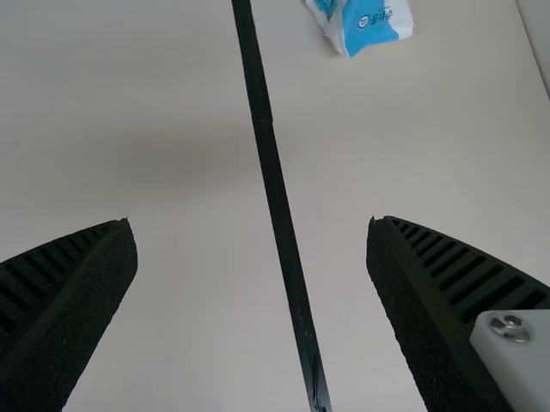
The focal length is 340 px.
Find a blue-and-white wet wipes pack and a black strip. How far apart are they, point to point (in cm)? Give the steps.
Blue-and-white wet wipes pack: at (354, 25), depth ≈ 31.7 cm
Black strip: at (256, 86), depth ≈ 32.1 cm
Gap in the image plane ≈ 10.9 cm
Depth gap = 32.1 - 31.7 = 0.4 cm
Distance = sqrt(gap in the image plane^2 + depth gap^2) = sqrt(10.9^2 + 0.4^2) = 10.9 cm
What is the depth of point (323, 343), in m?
0.285
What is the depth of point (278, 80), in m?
0.325
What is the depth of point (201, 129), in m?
0.306
